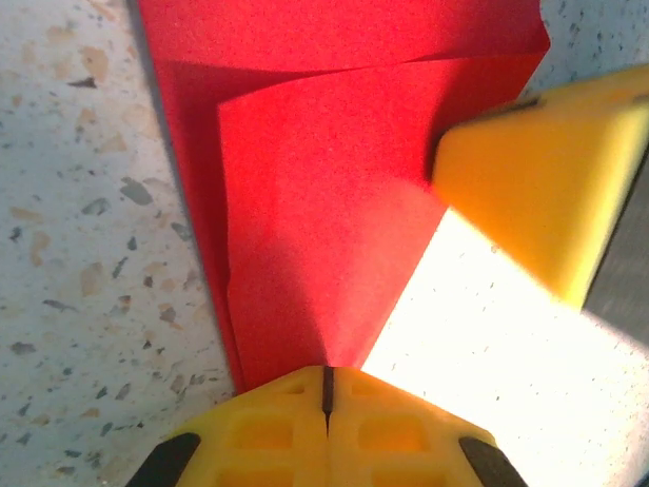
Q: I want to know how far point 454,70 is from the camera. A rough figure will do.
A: 9cm
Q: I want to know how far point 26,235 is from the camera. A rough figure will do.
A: 6cm
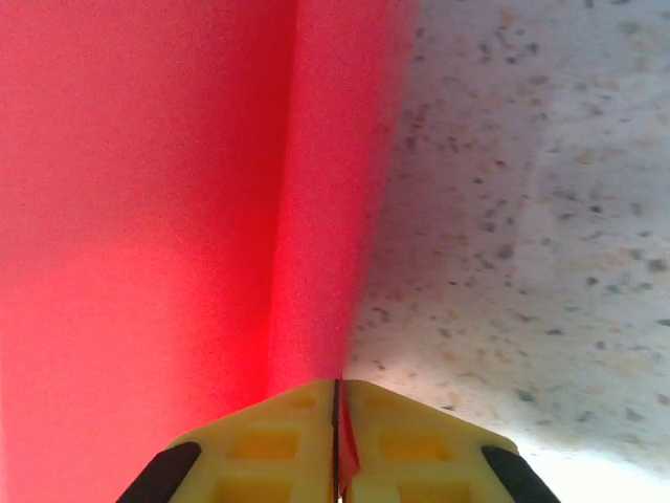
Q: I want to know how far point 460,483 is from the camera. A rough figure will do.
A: 6cm
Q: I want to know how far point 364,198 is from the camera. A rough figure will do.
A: 11cm
